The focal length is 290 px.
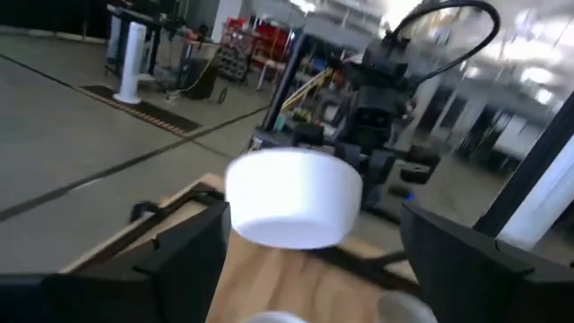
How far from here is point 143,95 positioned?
3.74m

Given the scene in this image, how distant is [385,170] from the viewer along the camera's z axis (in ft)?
1.15

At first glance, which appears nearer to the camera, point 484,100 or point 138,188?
point 138,188

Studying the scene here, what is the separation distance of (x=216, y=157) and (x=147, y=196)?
988 millimetres

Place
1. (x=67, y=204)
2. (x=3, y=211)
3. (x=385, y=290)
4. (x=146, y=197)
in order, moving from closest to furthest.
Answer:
(x=385, y=290), (x=3, y=211), (x=67, y=204), (x=146, y=197)

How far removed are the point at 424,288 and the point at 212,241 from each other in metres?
0.07

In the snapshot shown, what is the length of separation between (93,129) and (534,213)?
15.491 feet

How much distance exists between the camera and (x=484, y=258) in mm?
65

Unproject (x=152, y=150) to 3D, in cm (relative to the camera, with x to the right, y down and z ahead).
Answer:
(-124.6, -12.6, 263.8)

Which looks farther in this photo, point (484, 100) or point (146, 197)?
point (484, 100)

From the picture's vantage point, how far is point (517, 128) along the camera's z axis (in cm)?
437.9

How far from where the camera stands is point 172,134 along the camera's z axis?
120.26 inches

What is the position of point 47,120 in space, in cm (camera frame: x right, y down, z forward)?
(-206.9, -37.1, 245.0)

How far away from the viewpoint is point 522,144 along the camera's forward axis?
4.45 meters

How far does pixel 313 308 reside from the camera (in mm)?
628

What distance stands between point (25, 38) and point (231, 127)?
10.576 ft

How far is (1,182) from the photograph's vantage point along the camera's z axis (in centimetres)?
170.8
